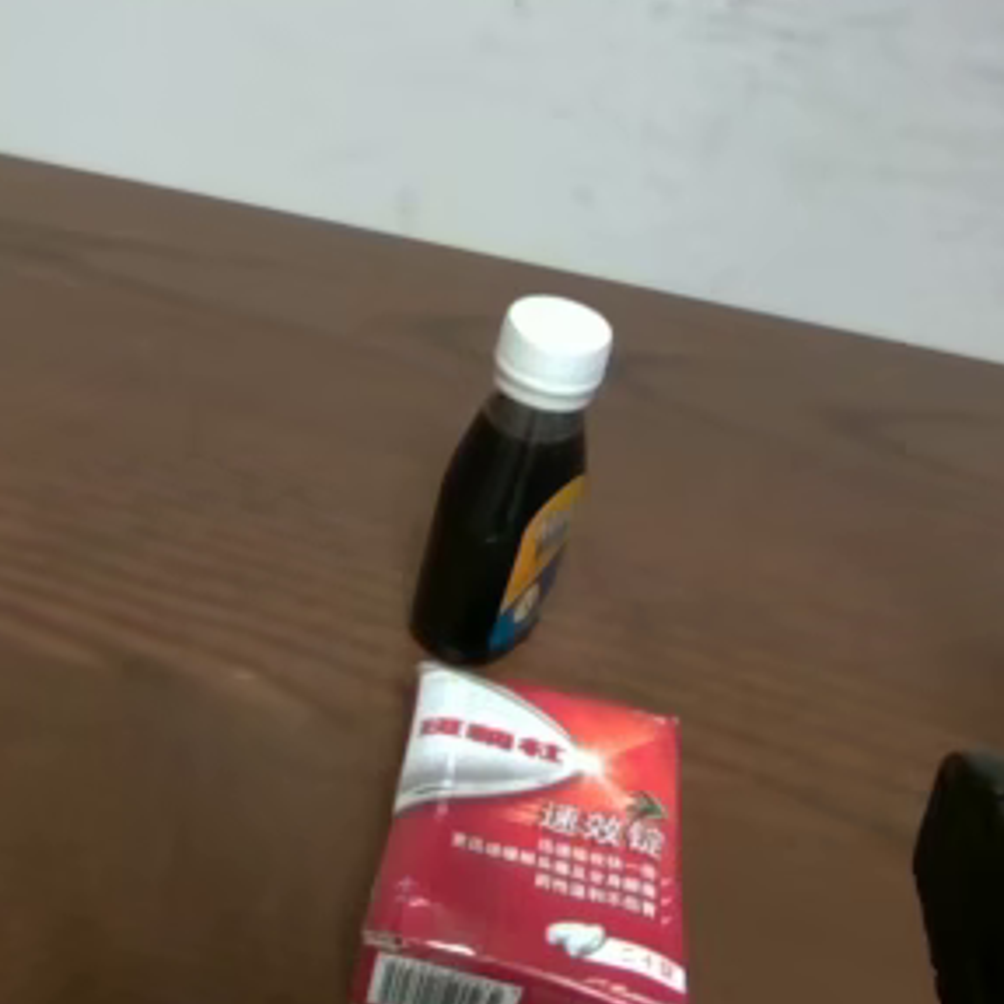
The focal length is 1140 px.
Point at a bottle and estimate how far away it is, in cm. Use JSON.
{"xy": [512, 484], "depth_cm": 32.0}
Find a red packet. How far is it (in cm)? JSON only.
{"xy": [522, 932], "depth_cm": 23.6}
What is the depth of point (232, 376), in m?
0.473
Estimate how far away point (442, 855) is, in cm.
25.0
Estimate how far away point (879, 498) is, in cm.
46.7
